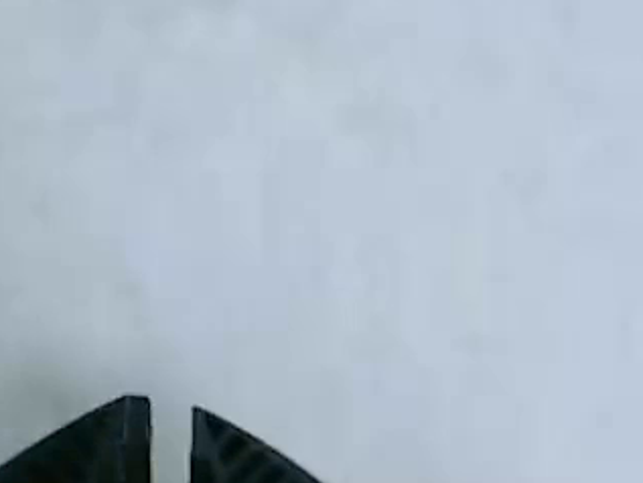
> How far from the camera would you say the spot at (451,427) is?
15.4cm
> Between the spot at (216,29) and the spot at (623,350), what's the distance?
9.6cm
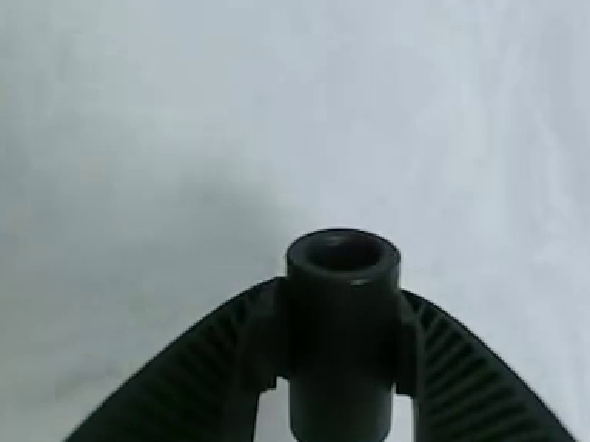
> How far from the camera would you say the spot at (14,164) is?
18.4cm
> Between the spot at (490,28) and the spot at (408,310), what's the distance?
8.4cm
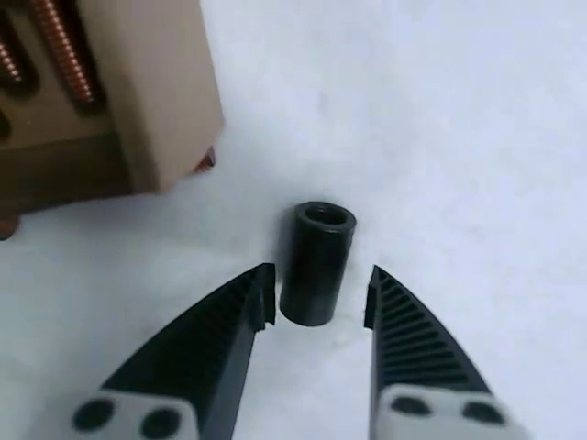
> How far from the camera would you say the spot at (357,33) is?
11.0cm
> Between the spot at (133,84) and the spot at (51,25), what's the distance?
5.6cm
